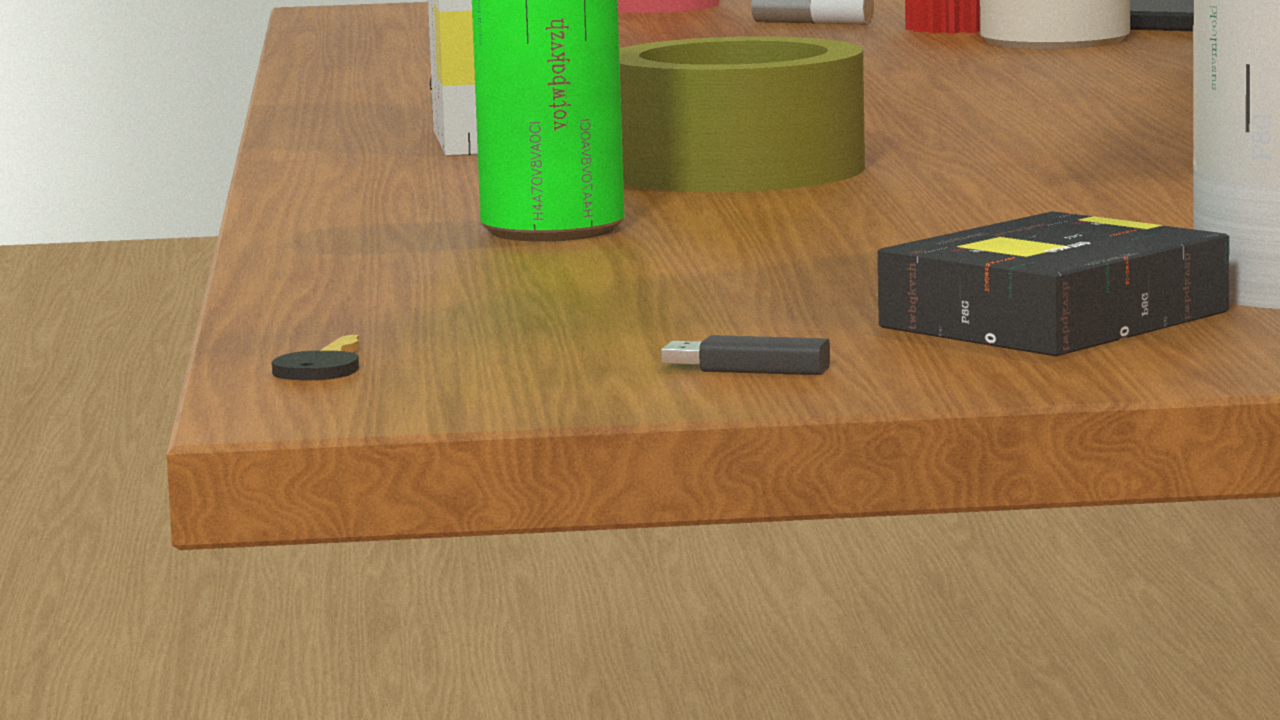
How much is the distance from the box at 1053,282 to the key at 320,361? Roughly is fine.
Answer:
About 0.2m.
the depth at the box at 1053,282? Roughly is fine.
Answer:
About 1.0m.
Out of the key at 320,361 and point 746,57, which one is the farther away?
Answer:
Point 746,57.
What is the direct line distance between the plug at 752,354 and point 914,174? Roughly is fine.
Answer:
About 0.4m.
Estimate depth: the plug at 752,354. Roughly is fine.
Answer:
About 1.0m.
